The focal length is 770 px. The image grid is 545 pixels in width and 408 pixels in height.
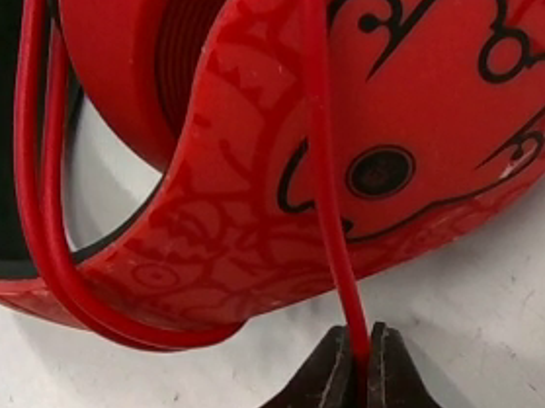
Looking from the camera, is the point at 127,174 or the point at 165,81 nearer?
the point at 165,81

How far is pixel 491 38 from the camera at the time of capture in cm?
9.5

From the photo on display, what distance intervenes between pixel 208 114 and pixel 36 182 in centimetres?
4.3

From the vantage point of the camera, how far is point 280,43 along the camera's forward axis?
8.9cm

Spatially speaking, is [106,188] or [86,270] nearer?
[86,270]

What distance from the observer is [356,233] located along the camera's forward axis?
0.116 m

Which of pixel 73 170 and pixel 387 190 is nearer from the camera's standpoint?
pixel 387 190

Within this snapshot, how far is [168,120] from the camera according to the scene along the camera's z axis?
4.27 inches

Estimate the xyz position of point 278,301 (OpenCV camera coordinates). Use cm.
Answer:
(0.1, 1.6, 12.6)

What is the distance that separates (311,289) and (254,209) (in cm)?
2.6

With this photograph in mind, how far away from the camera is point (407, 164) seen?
0.107 meters

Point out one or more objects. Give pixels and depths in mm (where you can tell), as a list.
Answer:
- patterned red earcup (356, 77): 94 mm
- cord (311, 98)

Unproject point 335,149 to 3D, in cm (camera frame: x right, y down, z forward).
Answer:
(0.8, -0.7, 10.1)

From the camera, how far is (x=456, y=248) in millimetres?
146

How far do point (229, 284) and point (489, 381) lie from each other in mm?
52

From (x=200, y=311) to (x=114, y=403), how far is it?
0.260ft

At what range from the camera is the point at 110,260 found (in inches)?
4.46

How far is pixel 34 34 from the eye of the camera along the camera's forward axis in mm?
130
